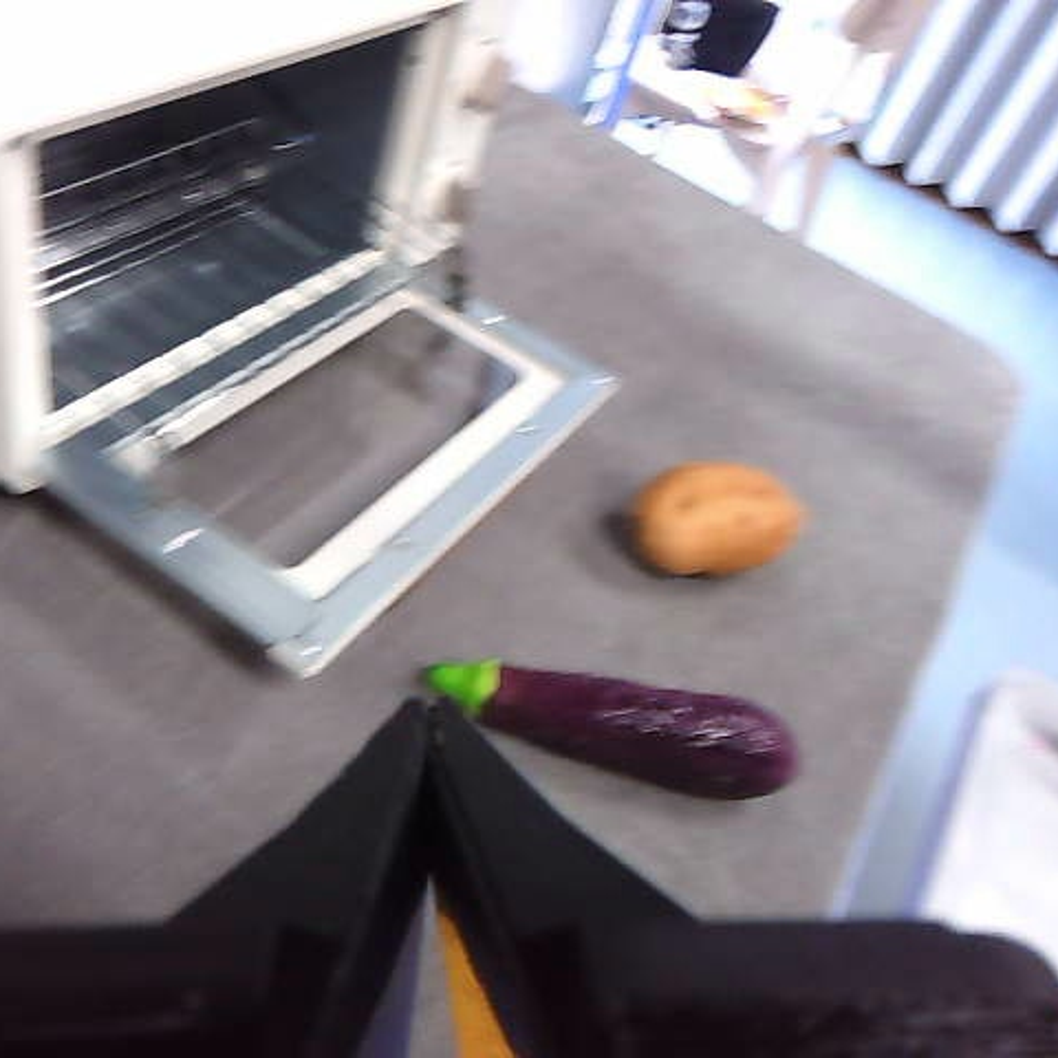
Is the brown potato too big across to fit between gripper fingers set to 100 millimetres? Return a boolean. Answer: False
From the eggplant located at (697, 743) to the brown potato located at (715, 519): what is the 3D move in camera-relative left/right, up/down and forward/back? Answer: Right 33 millimetres, up 100 millimetres, forward 86 millimetres
